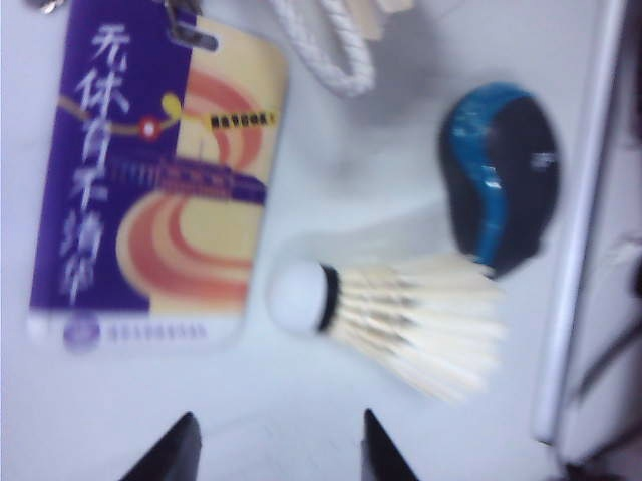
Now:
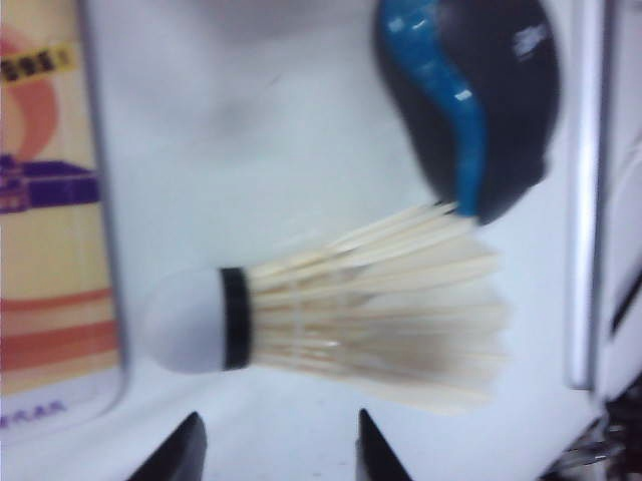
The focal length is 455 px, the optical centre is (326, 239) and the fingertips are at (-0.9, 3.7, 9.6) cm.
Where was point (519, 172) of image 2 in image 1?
[521, 246]
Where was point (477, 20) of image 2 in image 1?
[511, 141]
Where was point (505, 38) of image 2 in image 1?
[526, 155]
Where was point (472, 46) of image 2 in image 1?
[505, 156]
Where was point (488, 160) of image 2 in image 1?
[502, 233]
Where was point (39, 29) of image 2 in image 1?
[265, 100]
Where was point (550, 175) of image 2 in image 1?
[542, 255]
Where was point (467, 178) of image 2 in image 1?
[487, 242]
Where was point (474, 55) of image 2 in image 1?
[505, 162]
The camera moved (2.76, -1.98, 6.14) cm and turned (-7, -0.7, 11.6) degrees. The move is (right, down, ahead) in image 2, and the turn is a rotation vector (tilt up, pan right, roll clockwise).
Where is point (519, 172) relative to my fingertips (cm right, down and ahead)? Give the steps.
Same point in image 1: (521, 246)
Lens distortion: small
Corrected for the turn = (521, 246) rotated by (7, 0.7, -11.6) degrees = (521, 150)
Disparity in y = 150 - 172 = -22 px
Pixels from centre = 150 - 239 = -89 px
Depth = (focal length * move down - pixels from centre * move ahead) / disparity = (455 * (-1.98) - (-89) * 6.14) / (-22) = (-900.9 - (-546.46)) / (-22) = -354.44 / (-22) = 16.1 cm
Right of the camera = (x - centre x) * depth / focal length = (519 - 326) * 16.1 / 455 = 6.8 cm
Down from the camera = (y - centre y) * depth / focal length = (172 - 239) * 16.1 / 455 = -2.4 cm
Offset = (right, down, depth) - fingertips = (6.8, -2.4, 16.1) - (-0.9, 3.7, 9.6) = (7.7, -6.1, 6.5) cm
Between the fingers? no
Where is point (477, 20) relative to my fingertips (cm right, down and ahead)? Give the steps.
Same point in image 1: (511, 141)
Lens distortion: small
Corrected for the turn = (511, 141) rotated by (7, 0.7, -11.6) degrees = (495, 43)
Disparity in y = 43 - 20 = 23 px
Pixels from centre = 43 - 239 = -196 px
Depth = (focal length * move down - pixels from centre * move ahead) / disparity = (455 * (-1.98) - (-196) * 6.14) / 23 = (-900.9 - (-1203.44)) / 23 = 302.54 / 23 = 13.2 cm
Right of the camera = (x - centre x) * depth / focal length = (477 - 326) * 13.2 / 455 = 4.4 cm
Down from the camera = (y - centre y) * depth / focal length = (20 - 239) * 13.2 / 455 = -6.4 cm
Offset = (right, down, depth) - fingertips = (4.4, -6.4, 13.2) - (-0.9, 3.7, 9.6) = (5.3, -10.1, 3.6) cm
Between the fingers? no
